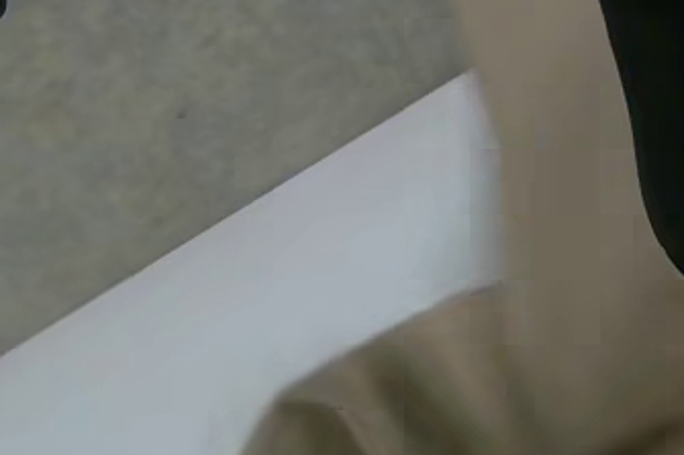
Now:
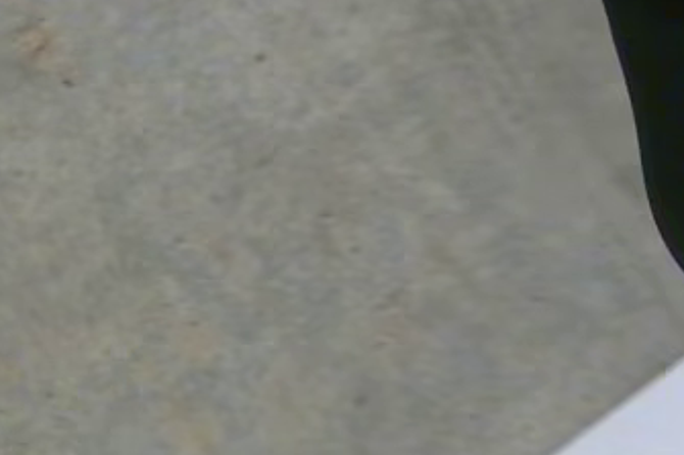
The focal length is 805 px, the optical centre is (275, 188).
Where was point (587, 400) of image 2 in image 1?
[343, 127]
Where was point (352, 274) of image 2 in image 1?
[180, 20]
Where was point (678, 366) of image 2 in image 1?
[409, 107]
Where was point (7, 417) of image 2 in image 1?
out of view
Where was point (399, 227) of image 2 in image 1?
out of view
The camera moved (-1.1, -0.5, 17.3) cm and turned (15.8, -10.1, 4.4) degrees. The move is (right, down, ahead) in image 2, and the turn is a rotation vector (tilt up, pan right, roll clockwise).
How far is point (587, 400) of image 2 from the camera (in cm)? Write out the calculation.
Match in image 1: (343, 127)
Lens distortion: small
With the camera's turn undone = (343, 127) rotated by (-15.8, 10.1, -4.4) degrees = (496, 342)
Shift in x = 496 − 587 = -91 px
Pixels from centre = 496 − 275 = 221 px
Depth = (focal length × move right − pixels from centre × move ahead) / shift = (805 × (-1.1) − 221 × 17.3) / (-91) = (-885.5 − 3823.3) / (-91) = -4708.8 / (-91) = 51.7 cm
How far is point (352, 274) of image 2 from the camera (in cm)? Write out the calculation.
Match in image 1: (180, 20)
Lens distortion: small
With the camera's turn undone = (180, 20) rotated by (-15.8, 10.1, -4.4) degrees = (320, 247)
Shift in x = 320 − 352 = -32 px
Pixels from centre = 320 − 275 = 45 px
Depth = (focal length × move right − pixels from centre × move ahead) / shift = (805 × (-1.1) − 45 × 17.3) / (-32) = (-885.5 − 778.5) / (-32) = -1664 / (-32) = 52.0 cm
